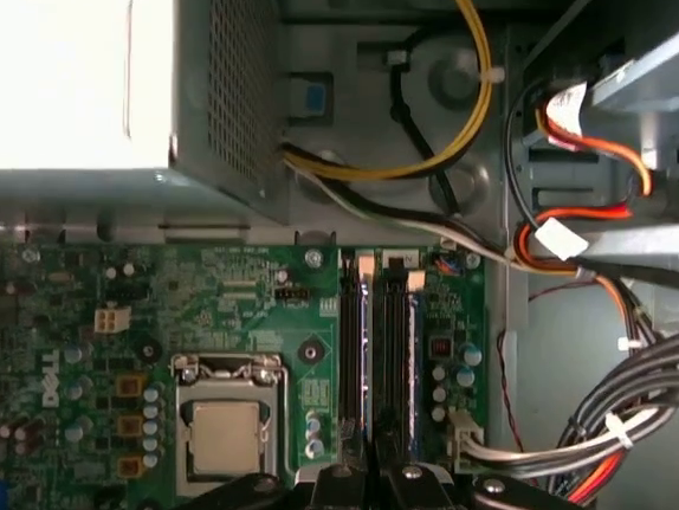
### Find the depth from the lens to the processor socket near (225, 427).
Its depth is about 210 mm.

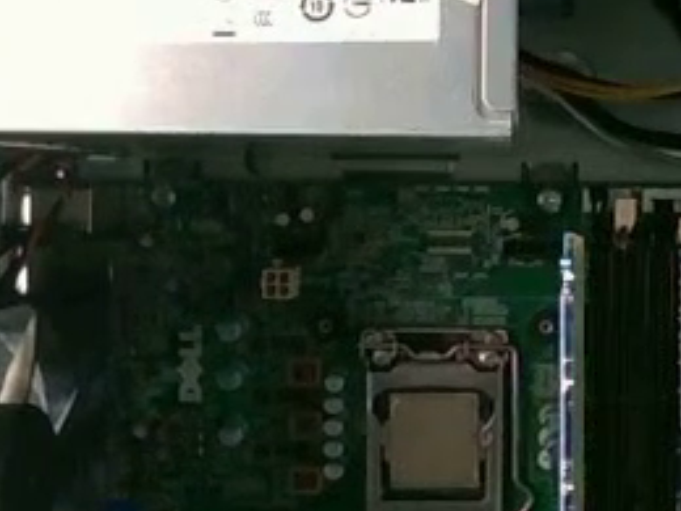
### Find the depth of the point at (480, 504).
Its depth is about 352 mm.

